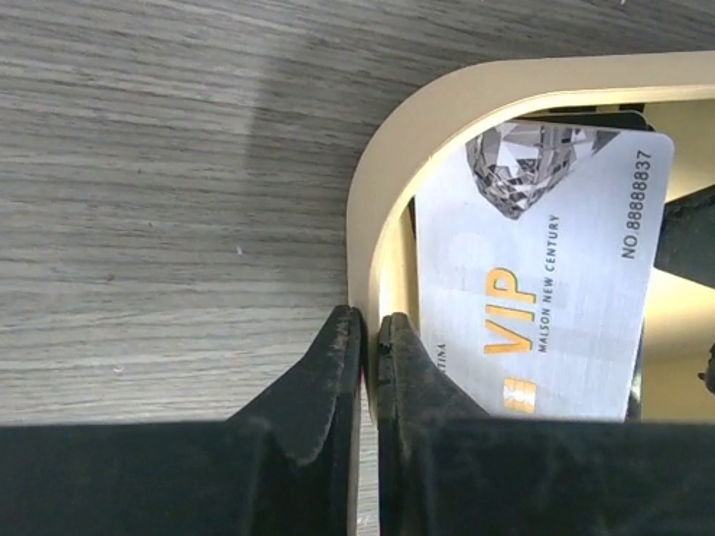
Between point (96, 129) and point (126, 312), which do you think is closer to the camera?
point (96, 129)

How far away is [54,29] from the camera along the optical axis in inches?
4.70

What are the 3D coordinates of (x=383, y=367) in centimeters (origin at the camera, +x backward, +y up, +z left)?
(-10.9, -1.7, -0.5)

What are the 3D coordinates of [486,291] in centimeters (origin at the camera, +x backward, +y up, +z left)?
(-14.1, -0.5, -2.9)

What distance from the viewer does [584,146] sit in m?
0.122

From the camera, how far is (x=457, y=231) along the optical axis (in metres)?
0.137

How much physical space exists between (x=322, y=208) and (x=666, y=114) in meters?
0.100

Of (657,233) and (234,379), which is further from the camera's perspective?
(234,379)

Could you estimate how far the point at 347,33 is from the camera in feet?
0.455

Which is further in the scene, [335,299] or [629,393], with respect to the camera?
[335,299]

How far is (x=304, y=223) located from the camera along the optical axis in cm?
15.6

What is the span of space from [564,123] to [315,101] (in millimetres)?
56

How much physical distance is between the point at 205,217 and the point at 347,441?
8.3 centimetres

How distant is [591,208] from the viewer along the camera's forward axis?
12.7 centimetres

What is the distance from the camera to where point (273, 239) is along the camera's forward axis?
0.511 ft

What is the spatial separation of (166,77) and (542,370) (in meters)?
0.105

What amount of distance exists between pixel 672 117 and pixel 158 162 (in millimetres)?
137

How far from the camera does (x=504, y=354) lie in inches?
5.70

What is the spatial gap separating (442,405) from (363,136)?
0.083m

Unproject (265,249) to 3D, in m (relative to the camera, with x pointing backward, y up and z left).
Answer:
(-0.156, 0.005, 0.023)

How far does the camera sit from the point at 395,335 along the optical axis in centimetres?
12.3
